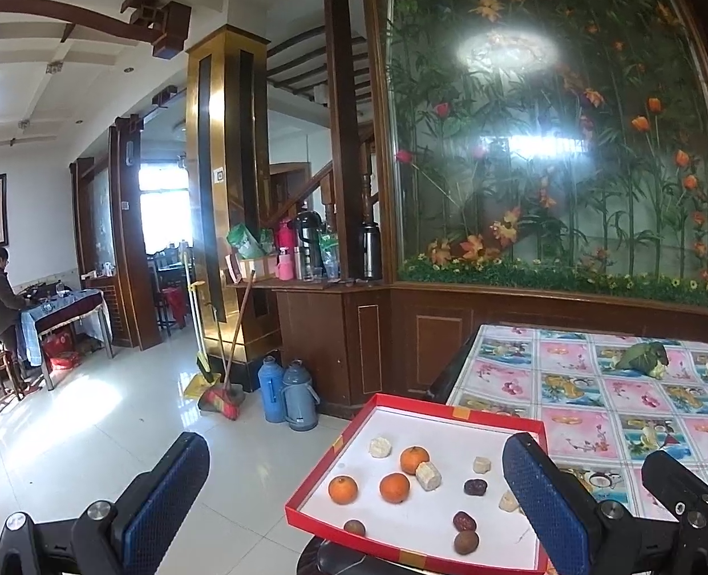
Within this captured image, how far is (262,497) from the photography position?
1.253 metres

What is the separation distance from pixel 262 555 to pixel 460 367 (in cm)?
97.5

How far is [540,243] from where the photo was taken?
1.457 metres

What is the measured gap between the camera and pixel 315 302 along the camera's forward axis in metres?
1.773

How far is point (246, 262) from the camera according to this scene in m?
2.022

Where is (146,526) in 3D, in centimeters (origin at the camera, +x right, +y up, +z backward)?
(-5.3, -5.8, -6.1)

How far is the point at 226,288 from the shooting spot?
214.3 cm

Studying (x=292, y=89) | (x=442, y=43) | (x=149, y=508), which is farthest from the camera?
(x=292, y=89)

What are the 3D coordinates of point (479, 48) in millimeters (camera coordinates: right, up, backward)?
(597, 1196, -1353)

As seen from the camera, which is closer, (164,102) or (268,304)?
(268,304)

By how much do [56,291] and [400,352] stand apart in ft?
12.205

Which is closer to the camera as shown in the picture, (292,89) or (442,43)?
(442,43)

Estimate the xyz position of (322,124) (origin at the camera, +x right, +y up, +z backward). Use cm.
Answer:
(-47.8, 249.1, -492.4)

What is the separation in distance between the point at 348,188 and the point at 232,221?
78.0 centimetres

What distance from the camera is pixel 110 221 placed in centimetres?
304.0

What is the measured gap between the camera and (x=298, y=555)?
0.944 meters

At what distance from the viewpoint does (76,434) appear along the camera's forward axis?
1.615m

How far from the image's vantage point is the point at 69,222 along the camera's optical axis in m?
3.575

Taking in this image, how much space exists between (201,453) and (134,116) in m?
3.951

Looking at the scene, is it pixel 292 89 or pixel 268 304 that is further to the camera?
pixel 292 89

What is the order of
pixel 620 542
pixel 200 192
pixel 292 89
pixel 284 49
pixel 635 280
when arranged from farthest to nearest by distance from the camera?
pixel 292 89
pixel 284 49
pixel 200 192
pixel 635 280
pixel 620 542

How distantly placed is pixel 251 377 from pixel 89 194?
11.851 feet

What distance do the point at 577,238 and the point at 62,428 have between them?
327.6cm
